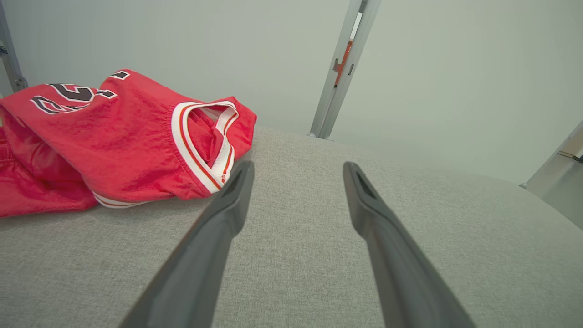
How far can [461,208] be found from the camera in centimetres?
37.4

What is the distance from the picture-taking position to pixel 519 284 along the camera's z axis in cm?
26.4

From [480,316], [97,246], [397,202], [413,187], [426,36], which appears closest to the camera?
[97,246]

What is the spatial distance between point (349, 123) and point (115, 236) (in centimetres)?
72.8

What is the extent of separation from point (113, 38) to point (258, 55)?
1.417ft

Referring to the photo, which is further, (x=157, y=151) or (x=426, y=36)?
(x=426, y=36)

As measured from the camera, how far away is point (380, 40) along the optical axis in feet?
2.139

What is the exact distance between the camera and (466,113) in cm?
77.6

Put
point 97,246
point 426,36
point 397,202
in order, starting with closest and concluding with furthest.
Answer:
point 97,246 → point 397,202 → point 426,36

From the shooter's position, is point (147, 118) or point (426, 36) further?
point (426, 36)

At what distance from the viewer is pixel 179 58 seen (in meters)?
0.666

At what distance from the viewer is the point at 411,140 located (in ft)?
2.731

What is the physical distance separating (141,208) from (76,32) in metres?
0.743

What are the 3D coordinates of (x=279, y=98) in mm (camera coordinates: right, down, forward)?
(-36, -195, 740)

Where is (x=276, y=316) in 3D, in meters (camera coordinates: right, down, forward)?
(-0.012, 0.133, 0.182)

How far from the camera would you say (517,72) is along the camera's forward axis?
701 millimetres

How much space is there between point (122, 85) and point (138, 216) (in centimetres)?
14.0

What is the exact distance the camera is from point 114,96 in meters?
0.228

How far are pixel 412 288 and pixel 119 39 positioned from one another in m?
0.877

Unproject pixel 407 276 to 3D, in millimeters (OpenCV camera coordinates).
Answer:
(31, 32, 58)

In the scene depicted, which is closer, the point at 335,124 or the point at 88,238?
the point at 88,238

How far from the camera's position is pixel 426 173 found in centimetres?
46.5

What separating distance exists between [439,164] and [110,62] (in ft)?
4.028
